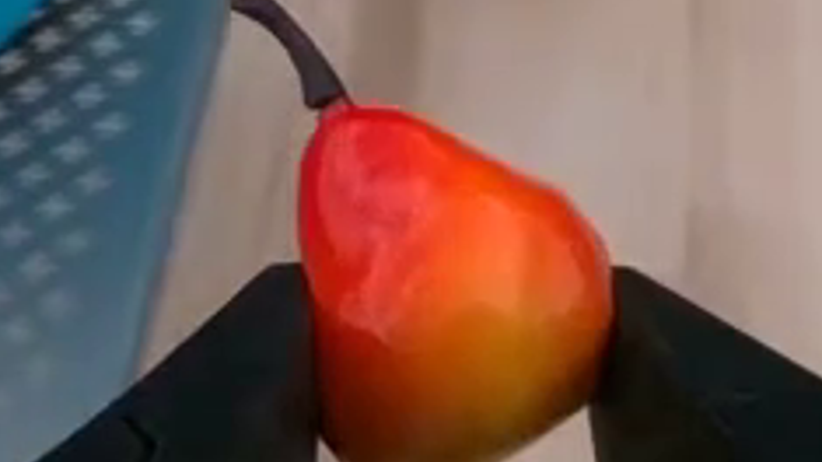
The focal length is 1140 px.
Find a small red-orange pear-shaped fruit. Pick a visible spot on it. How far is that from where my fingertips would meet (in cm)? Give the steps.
Where the fingertips would meet: pixel (457, 328), depth ≈ 11.0 cm
Small red-orange pear-shaped fruit: pixel (456, 257), depth ≈ 9.2 cm
Forward = object depth − fingertip depth = 9.2 − 11.0 = -1.8 cm
Right of the fingertips ≈ -0.2 cm
Down from the fingertips ≈ -0.9 cm
Straight-line distance = √(forward² + right² + down²) = √((-1.8)² + (-0.2)² + (-0.9)²) = 2.0 cm
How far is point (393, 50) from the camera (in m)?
0.478
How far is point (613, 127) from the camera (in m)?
0.455
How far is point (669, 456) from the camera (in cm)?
8.3
